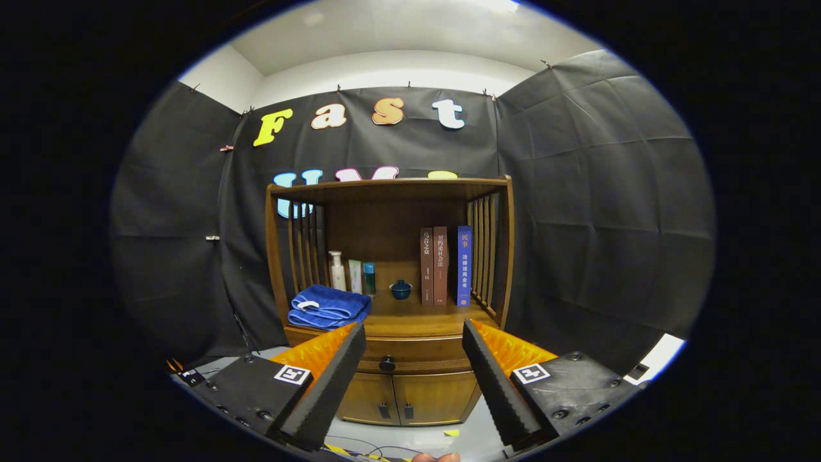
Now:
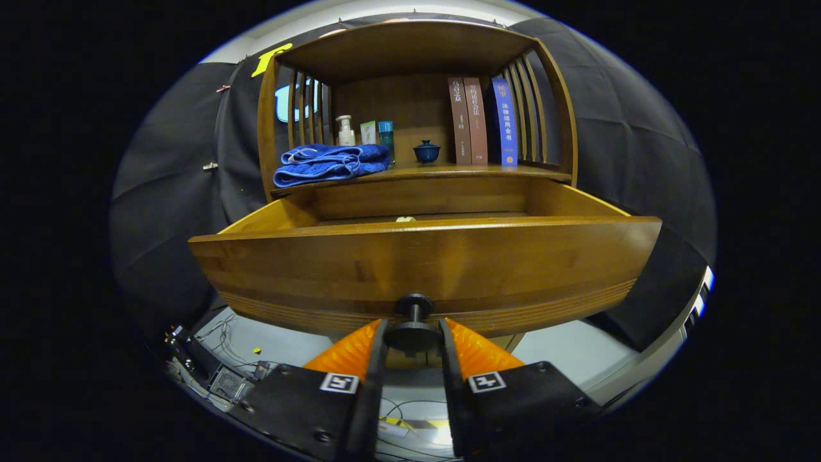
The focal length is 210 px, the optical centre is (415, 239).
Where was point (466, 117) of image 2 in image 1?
[432, 269]
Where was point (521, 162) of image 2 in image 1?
[474, 298]
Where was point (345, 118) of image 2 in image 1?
[336, 255]
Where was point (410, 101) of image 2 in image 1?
[391, 235]
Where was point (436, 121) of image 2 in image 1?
[411, 255]
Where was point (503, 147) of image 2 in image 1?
[459, 294]
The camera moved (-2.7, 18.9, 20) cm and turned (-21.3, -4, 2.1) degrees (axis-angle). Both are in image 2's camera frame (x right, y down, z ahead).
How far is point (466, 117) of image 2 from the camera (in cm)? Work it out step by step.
In image 1: (432, 269)
Lens distortion: too large to triangulate
Estimated depth ≈ 39.2 cm
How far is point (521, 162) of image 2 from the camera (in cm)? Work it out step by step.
In image 1: (474, 298)
Lens distortion: too large to triangulate
Estimated depth ≈ 44.4 cm
